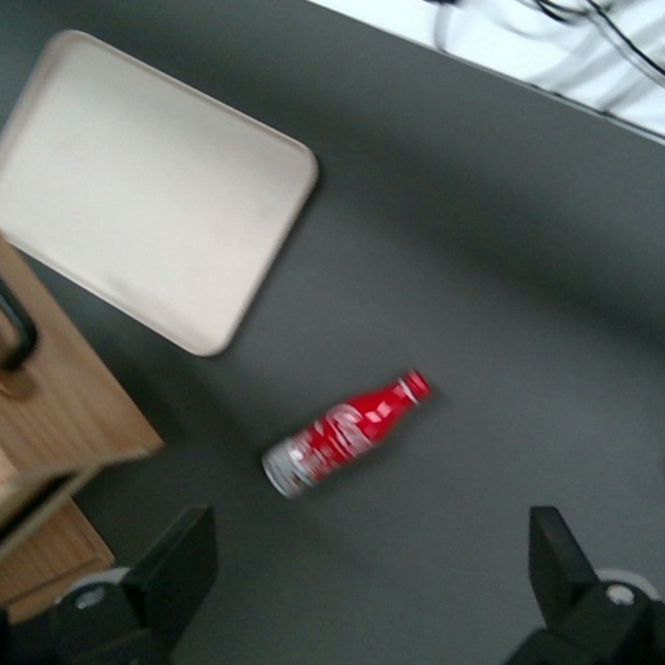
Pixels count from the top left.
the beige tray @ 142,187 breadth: 0.269 metres
